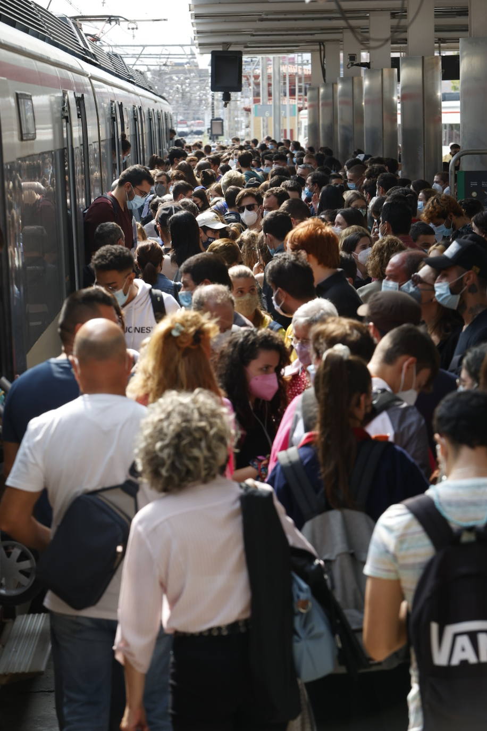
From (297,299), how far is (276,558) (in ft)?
8.67

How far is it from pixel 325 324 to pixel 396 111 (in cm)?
2061

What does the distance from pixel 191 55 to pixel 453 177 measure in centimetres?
4540

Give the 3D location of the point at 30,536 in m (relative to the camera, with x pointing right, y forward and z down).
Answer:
(-0.67, 3.42, 0.54)

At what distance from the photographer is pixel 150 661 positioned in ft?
10.3

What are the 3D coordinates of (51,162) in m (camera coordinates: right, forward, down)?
(-1.33, 7.46, -1.40)

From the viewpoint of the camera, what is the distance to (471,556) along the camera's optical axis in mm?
2607

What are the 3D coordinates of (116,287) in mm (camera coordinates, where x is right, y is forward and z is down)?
(-657, 5586, -404)

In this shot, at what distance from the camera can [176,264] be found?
7625 millimetres

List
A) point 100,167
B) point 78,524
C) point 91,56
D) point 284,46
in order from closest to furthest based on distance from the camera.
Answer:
point 78,524
point 100,167
point 91,56
point 284,46

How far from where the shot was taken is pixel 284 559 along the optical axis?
9.56 feet

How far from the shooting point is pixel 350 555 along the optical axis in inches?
135

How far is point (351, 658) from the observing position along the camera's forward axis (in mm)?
3174

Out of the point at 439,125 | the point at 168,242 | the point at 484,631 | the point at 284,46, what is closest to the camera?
the point at 484,631

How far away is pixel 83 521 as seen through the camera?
3.23 metres

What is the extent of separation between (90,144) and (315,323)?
20.7ft

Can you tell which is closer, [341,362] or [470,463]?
[470,463]

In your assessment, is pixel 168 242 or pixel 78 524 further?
pixel 168 242

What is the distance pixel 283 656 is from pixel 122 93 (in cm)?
1316

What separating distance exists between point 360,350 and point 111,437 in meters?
1.18

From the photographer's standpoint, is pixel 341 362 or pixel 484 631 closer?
pixel 484 631

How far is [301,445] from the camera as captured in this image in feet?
11.5

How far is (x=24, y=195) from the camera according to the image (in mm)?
6047
